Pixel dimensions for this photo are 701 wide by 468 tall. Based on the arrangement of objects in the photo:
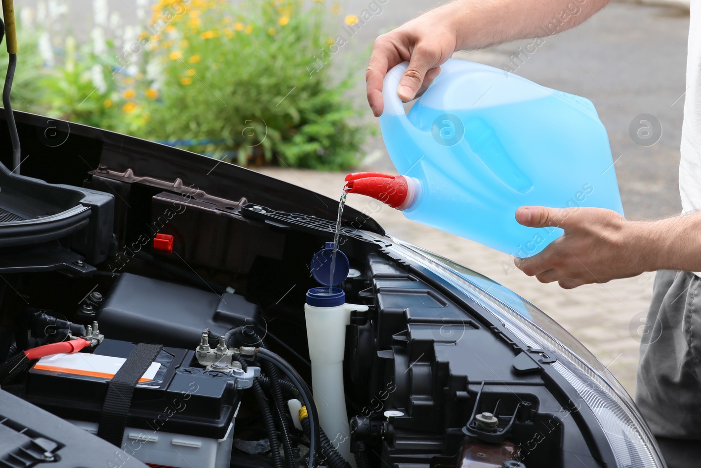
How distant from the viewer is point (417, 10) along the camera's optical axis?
10.8 m

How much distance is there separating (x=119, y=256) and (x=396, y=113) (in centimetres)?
88

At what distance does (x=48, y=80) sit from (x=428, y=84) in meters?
5.72

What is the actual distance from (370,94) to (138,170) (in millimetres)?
820

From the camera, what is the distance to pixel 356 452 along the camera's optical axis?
143cm

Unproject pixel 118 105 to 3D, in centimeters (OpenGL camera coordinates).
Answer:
(-228, 126, -629)

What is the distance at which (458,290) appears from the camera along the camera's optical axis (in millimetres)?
1625

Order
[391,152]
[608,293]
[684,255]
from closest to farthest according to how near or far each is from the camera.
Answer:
[684,255] < [391,152] < [608,293]

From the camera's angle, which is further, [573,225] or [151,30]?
[151,30]

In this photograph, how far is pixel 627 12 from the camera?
11.9m

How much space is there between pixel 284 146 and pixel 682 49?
7.15 metres

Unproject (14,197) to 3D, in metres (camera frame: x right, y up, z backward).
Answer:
(-0.88, 0.10, -1.68)

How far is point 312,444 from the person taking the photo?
1373 mm

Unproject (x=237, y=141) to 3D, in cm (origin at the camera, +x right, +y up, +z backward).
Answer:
(-107, 87, -603)

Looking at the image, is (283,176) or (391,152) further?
(283,176)

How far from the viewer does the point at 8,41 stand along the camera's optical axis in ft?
5.66

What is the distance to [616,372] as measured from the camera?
133 inches

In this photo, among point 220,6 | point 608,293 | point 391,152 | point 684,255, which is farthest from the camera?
point 220,6

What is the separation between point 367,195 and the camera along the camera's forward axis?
1.46 m

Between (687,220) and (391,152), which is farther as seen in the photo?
(391,152)

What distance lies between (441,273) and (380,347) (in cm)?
37

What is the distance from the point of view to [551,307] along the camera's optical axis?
160 inches

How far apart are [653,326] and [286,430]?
104cm
